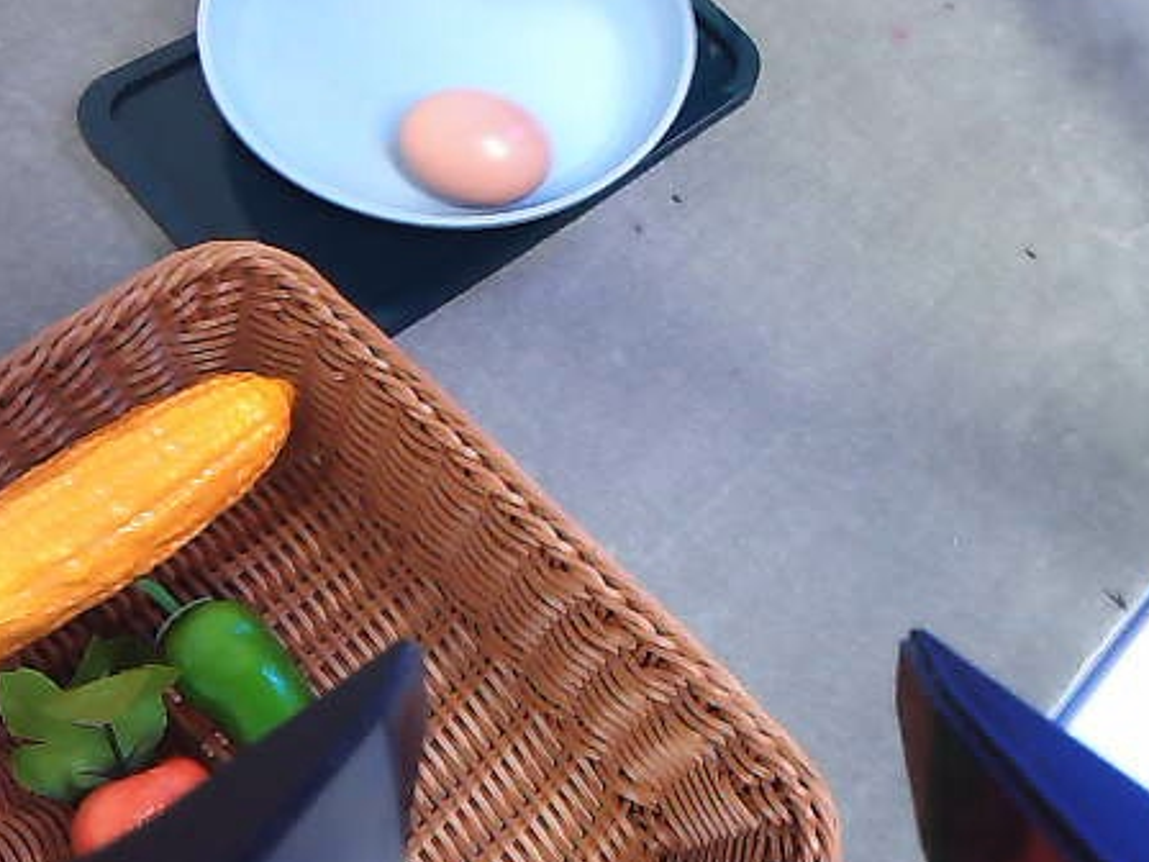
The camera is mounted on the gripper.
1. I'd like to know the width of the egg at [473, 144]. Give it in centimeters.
6.3 centimeters
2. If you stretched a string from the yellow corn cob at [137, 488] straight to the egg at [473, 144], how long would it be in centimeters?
18.8 centimeters
